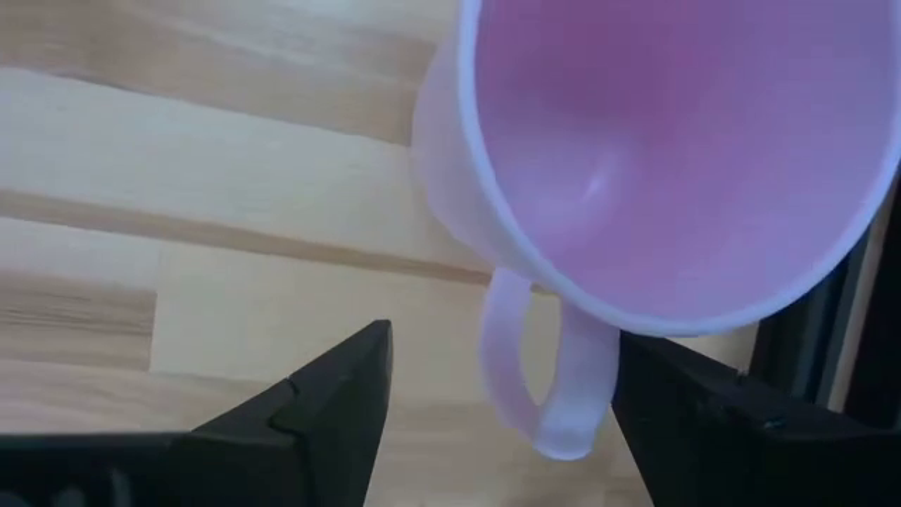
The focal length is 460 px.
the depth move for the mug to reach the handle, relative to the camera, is closer
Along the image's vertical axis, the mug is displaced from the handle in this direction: up.
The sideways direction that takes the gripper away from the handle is left.
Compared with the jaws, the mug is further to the right in the image.
